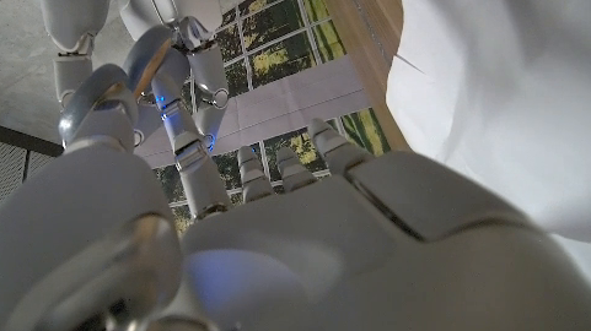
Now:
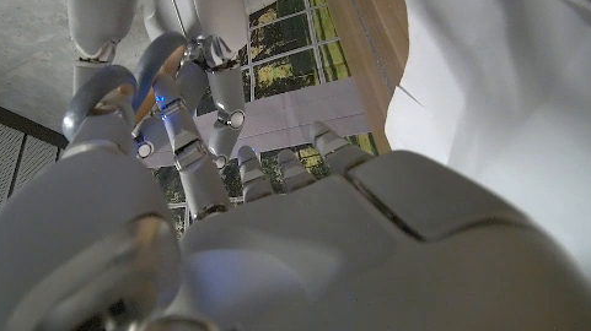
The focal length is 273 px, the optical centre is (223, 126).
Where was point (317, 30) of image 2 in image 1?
[308, 11]
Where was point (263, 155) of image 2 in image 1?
[265, 142]
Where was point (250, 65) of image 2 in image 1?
[244, 55]
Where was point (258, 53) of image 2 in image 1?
[252, 41]
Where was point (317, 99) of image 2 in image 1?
[315, 81]
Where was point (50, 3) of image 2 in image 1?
[39, 15]
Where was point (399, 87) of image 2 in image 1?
[397, 56]
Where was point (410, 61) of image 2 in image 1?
[406, 29]
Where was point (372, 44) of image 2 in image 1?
[366, 18]
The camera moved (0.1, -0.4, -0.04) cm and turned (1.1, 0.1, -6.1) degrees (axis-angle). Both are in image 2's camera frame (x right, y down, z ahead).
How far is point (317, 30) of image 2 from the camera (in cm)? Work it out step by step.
In image 1: (308, 11)
Lens distortion: small, but non-square pixels can throw off triangulation
Depth: about 82.6 cm
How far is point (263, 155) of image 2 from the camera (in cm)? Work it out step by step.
In image 1: (265, 142)
Lens distortion: small
Corrected for the turn = (265, 142) rotated by (-1.1, -0.1, 6.1) degrees = (262, 152)
Disparity in y = 152 - 155 = -3 px, too small to triangulate
Depth: about 74.0 cm
